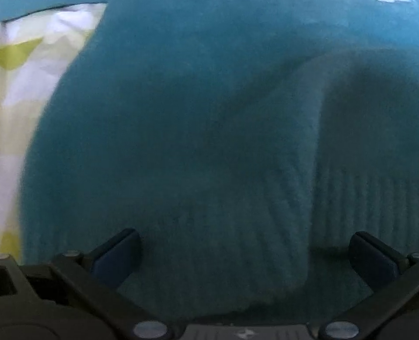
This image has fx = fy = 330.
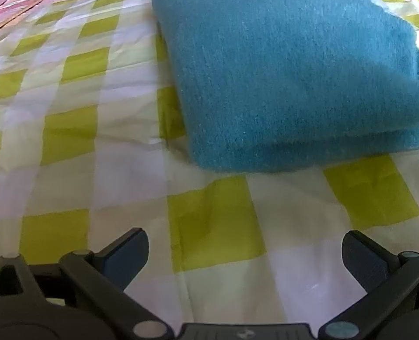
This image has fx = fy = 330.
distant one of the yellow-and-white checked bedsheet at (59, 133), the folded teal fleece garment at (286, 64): the yellow-and-white checked bedsheet
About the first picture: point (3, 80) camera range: 9.9 inches
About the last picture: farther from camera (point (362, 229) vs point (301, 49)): point (301, 49)
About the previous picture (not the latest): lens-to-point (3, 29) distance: 12.6 inches
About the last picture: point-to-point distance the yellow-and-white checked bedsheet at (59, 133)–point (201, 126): 6.1 inches
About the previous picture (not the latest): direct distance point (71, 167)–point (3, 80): 6.1 inches
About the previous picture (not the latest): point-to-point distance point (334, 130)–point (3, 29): 15.4 inches
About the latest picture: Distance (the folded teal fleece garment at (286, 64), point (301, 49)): 0.9 inches
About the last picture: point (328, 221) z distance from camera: 7.3 inches
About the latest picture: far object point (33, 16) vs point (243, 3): point (33, 16)
